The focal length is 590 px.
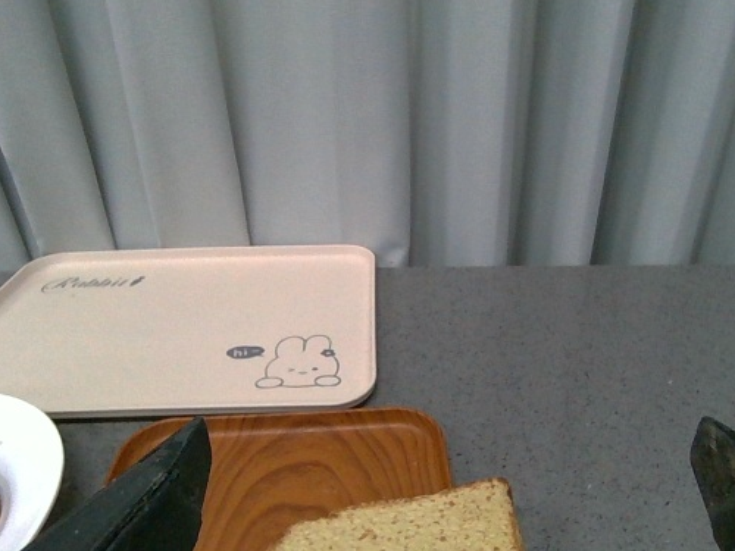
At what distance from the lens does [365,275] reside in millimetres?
623

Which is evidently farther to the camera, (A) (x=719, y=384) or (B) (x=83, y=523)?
(A) (x=719, y=384)

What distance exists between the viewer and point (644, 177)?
0.616 meters

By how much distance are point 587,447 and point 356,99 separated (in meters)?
0.372

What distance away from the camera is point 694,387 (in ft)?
1.490

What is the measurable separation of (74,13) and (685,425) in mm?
627

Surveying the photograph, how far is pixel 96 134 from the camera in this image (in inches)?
24.02

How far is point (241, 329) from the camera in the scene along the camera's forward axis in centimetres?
54.7

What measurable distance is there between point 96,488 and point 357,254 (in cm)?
35.0

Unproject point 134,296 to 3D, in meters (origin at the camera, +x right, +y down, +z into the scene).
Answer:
(-0.238, 0.022, 0.608)

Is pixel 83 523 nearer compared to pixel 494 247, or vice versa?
pixel 83 523

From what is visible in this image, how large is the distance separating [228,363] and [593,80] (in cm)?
42.9

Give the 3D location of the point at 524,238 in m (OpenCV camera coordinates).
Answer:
(0.179, -0.042, 0.664)

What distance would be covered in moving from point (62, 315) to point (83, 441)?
7.56 inches

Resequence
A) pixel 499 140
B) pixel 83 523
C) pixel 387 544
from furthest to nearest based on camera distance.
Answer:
1. pixel 499 140
2. pixel 387 544
3. pixel 83 523

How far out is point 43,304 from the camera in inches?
23.72

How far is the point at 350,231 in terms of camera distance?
0.645 meters

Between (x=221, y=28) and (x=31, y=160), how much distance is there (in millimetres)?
234

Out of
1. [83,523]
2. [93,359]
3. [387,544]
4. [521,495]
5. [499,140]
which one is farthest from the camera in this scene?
[499,140]

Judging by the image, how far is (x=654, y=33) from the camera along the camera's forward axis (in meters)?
0.557

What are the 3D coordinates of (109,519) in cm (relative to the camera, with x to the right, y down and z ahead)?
(-3.2, 3.1, 7.3)

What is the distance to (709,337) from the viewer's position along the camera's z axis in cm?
51.4

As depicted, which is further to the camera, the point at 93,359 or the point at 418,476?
the point at 93,359
